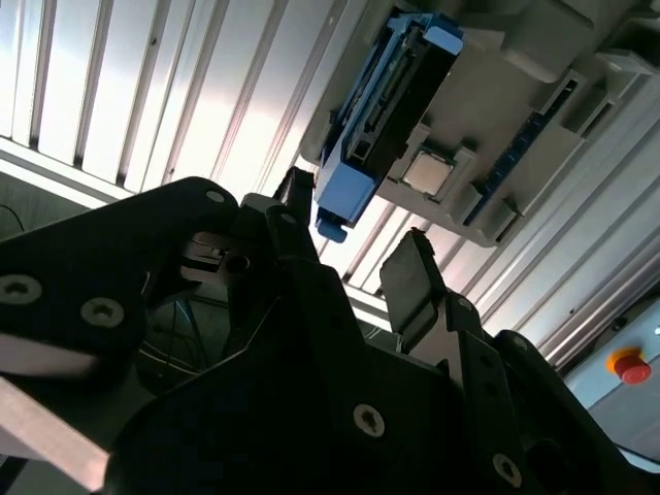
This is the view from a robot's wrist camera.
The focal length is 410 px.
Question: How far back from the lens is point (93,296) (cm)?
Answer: It's 6.7 cm away.

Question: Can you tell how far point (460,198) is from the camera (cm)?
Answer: The camera is 36.9 cm from point (460,198).

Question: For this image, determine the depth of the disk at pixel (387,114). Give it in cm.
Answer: It's roughly 19.4 cm from the lens.

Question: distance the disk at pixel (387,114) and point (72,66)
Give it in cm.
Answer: Around 29.1 cm, point to point.

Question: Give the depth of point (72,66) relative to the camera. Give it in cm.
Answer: 33.5 cm or so.

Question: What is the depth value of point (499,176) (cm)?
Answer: Roughly 34.0 cm.

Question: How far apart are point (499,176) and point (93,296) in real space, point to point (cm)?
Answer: roughly 33.5 cm

